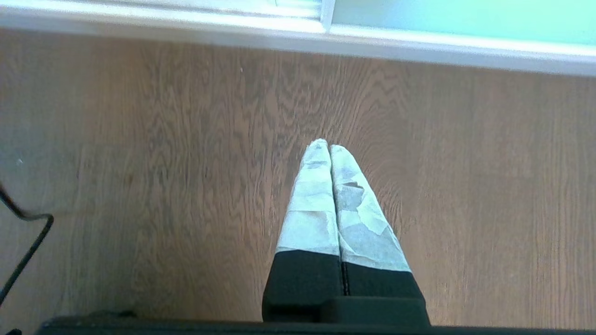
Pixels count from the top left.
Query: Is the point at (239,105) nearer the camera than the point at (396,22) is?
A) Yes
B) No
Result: B)
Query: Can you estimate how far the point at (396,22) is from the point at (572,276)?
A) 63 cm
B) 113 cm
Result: A)
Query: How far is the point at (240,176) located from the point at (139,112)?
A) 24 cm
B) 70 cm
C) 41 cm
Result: A)
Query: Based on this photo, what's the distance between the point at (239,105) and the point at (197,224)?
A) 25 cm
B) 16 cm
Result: A)
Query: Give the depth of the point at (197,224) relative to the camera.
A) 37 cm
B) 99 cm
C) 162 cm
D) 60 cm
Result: D)
